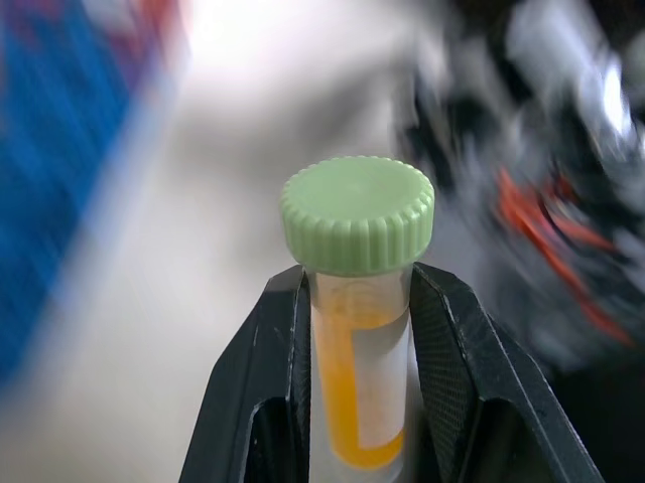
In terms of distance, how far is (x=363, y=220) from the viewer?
76mm

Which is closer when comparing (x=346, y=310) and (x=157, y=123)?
(x=346, y=310)

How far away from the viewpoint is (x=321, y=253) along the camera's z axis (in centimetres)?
7.8

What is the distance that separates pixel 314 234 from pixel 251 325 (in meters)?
0.021

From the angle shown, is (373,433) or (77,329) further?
(77,329)

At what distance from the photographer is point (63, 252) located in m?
0.197

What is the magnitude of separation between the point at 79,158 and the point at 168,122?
7.8 centimetres

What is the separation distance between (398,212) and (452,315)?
0.022m

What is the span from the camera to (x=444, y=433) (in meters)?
0.069

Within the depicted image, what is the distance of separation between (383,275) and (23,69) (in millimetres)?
201

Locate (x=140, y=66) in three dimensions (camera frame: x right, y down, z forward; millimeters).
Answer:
(-114, -111, 246)

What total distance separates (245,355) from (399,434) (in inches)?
2.82

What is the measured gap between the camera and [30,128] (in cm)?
17.4

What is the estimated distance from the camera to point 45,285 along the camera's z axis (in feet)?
0.614

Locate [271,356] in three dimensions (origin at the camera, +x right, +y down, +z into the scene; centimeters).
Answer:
(-0.8, 1.9, 6.5)

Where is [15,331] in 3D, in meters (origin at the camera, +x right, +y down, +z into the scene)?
(-0.136, 0.039, 0.174)

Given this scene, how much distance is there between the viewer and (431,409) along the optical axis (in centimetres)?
7.7

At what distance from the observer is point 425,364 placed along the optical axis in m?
0.082

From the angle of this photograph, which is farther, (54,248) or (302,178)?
(54,248)

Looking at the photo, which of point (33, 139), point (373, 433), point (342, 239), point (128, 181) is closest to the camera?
point (342, 239)

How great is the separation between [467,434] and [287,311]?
3.6 cm

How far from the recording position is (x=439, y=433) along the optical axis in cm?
7.1

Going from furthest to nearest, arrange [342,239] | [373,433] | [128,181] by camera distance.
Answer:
1. [128,181]
2. [373,433]
3. [342,239]
